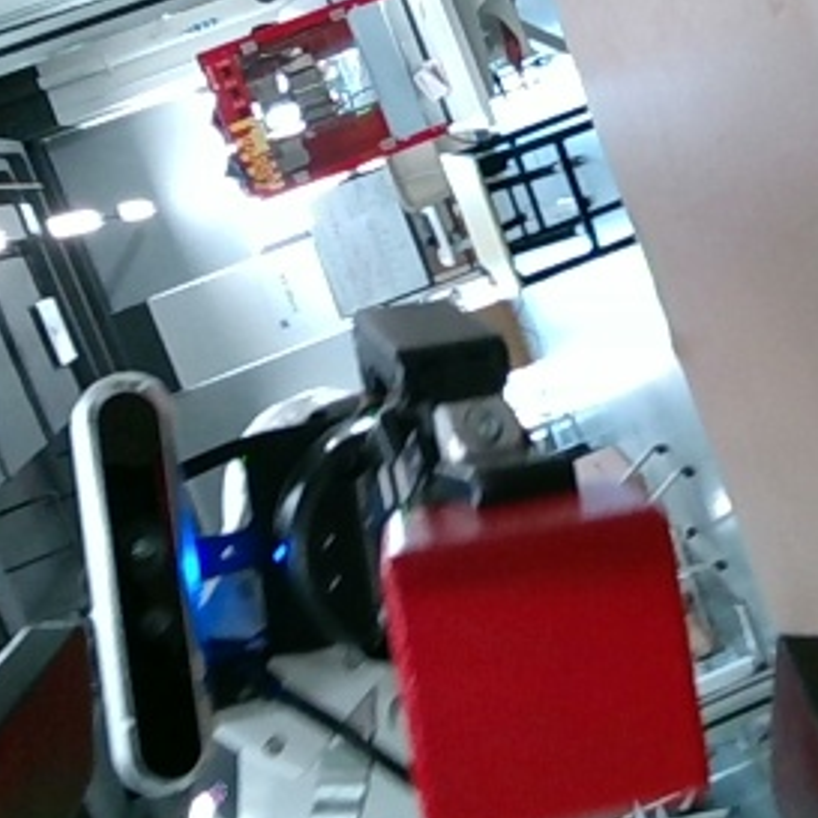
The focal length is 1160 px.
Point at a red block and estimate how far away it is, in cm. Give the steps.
Location: (534, 615)
Endpoints: (402, 685), (683, 640)
Size in the image = sqrt((683 - 402)^2 + (685 - 640)^2) = 285 px
Real size ≈ 5.6 cm
Depth = focal length * real size / size in the image = 1160 * 5.6 / 285 = 22.8 cm
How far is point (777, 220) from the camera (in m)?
1.03
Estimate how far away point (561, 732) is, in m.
0.23
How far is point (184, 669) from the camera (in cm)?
37.3
